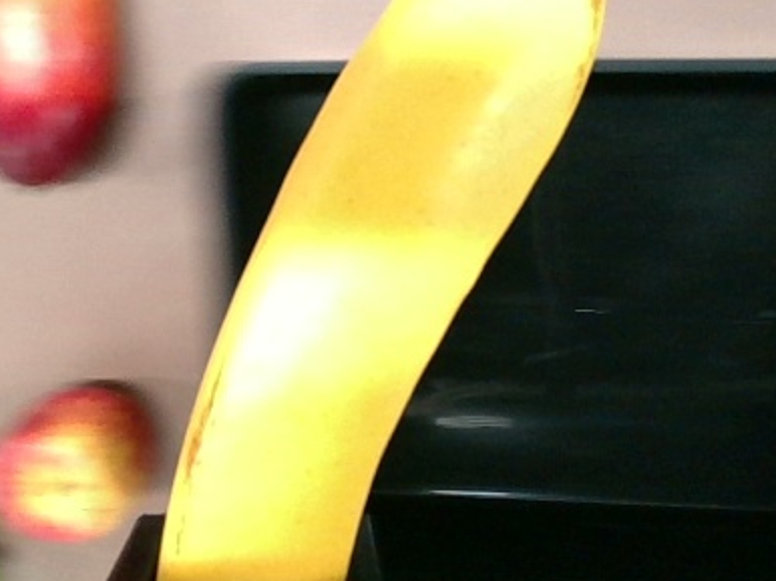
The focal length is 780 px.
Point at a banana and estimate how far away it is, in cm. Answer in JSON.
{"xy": [435, 133], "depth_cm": 10.8}
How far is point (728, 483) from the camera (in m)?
0.390
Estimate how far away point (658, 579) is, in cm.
34.8
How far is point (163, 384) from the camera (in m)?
0.408
